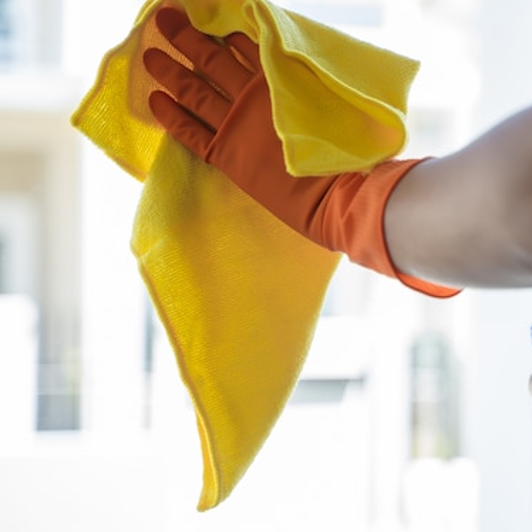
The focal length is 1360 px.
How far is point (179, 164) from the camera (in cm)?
90.2
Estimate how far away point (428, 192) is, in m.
0.757
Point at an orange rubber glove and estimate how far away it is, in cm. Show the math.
Position in the image: (255, 145)
Endpoints: (158, 26), (445, 296)
Span in pixels = sqrt((445 - 158)^2 + (296 - 26)^2) = 394 px
True span: about 24.7 cm
Depth = focal length * true span / span in pixels = 1360 * 24.7 / 394 = 85.3 cm
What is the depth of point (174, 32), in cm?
88.8
